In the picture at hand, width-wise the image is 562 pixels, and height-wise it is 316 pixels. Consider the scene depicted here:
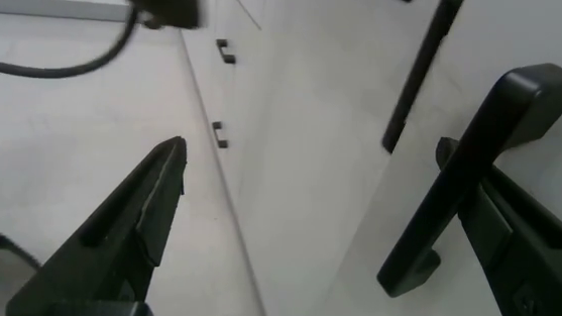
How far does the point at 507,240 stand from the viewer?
0.275 ft

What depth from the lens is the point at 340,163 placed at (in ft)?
1.013

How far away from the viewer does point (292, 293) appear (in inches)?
17.97

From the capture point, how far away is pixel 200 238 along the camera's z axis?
33.71 inches

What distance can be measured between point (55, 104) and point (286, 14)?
1.129 metres

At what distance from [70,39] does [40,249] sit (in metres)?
1.207

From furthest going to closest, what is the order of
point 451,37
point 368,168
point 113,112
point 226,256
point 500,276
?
point 113,112 > point 226,256 > point 368,168 > point 451,37 > point 500,276

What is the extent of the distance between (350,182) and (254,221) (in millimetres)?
337

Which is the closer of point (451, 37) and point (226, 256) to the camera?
point (451, 37)

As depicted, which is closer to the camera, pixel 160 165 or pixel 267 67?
pixel 160 165

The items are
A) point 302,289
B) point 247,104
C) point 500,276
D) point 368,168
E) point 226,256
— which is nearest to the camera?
point 500,276

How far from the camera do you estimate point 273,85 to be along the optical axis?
47.5 centimetres

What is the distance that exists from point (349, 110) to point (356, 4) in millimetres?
88

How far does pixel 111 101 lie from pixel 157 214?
1.340 metres

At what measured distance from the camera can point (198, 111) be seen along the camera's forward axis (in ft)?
4.289

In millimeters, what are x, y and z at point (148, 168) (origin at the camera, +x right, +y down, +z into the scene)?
(-42, 3, 104)

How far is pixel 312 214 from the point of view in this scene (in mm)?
377

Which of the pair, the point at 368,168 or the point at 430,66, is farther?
the point at 368,168

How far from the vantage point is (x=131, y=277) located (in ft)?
0.279

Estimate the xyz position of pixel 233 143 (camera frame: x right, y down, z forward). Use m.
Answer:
(-0.106, -0.032, 0.734)

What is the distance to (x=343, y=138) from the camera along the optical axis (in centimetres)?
30.3

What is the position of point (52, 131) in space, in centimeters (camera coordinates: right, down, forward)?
(-75.2, -8.7, 108.3)

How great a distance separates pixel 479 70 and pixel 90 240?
0.185 meters
